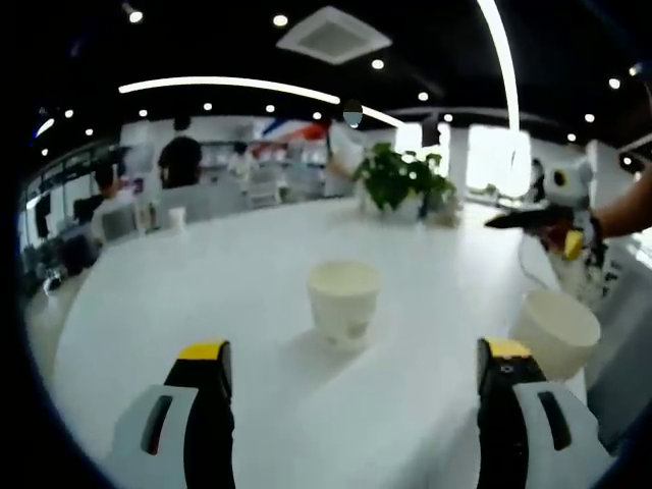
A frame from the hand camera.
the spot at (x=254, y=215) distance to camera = 869 mm
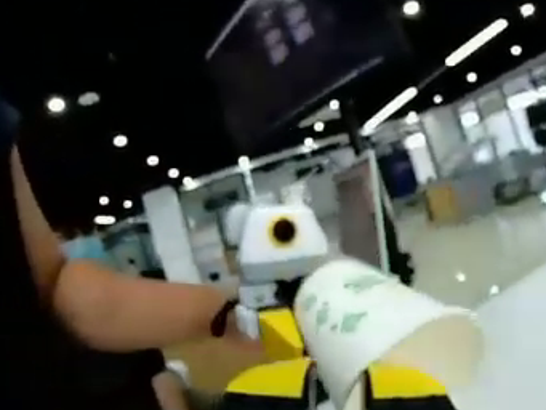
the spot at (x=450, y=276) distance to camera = 2943 mm
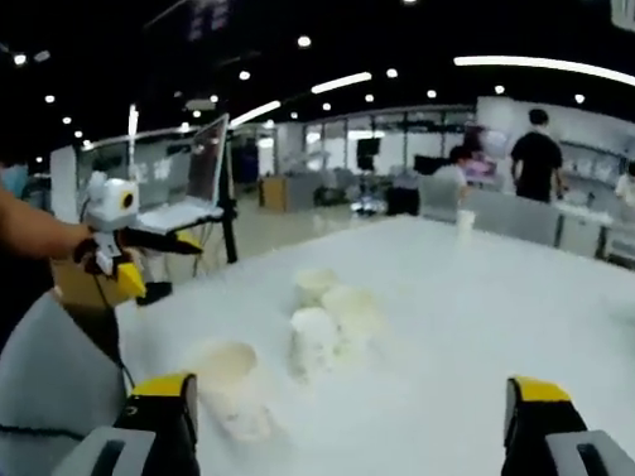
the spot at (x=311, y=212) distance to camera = 5189 mm
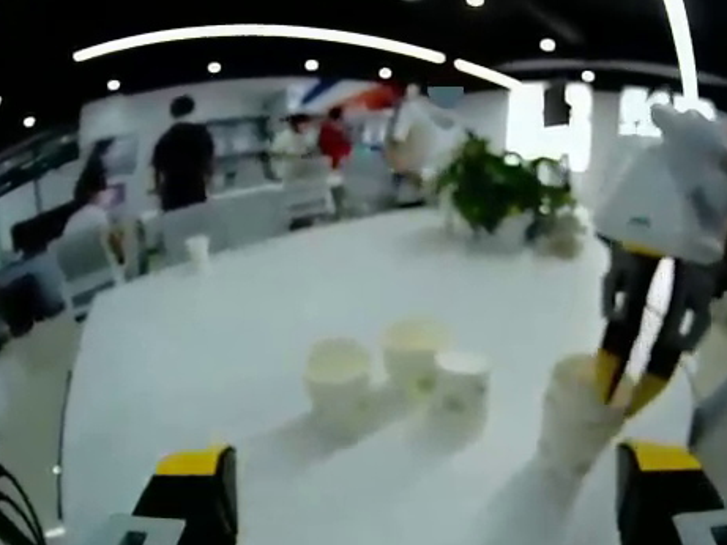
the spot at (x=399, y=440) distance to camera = 302 mm
